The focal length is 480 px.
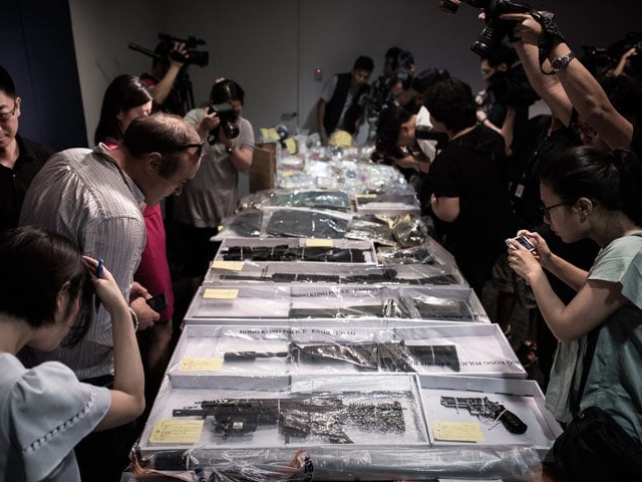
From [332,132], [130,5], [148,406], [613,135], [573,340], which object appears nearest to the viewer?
[573,340]

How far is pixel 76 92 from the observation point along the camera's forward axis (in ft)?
10.5

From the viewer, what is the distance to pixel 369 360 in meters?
1.59

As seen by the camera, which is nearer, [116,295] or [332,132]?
[116,295]

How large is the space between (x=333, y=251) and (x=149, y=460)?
1.31 metres

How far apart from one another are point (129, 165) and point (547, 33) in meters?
1.46

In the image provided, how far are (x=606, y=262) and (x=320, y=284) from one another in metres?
1.10

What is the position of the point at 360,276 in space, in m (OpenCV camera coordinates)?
(0.17, 0.16, 2.11)

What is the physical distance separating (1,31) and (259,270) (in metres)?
1.90

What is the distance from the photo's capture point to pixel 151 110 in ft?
7.29

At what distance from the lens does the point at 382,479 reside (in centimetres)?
117

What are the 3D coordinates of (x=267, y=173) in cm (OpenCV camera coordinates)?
(-35, -45, 320)

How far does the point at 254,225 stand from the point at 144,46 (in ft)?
10.4

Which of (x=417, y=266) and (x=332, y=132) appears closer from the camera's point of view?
(x=417, y=266)

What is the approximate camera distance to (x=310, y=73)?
5.73 metres

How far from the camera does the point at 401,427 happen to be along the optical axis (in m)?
1.33

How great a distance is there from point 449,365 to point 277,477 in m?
0.72

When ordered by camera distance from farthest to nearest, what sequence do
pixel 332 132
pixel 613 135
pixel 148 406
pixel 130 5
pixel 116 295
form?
pixel 332 132 > pixel 130 5 > pixel 148 406 > pixel 613 135 > pixel 116 295

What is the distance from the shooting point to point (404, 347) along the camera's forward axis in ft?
5.46

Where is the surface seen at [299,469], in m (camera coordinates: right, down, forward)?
(-0.05, 0.53, 1.13)

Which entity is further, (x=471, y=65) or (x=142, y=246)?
(x=471, y=65)

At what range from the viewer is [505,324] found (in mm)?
2728

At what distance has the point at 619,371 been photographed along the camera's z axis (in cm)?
123
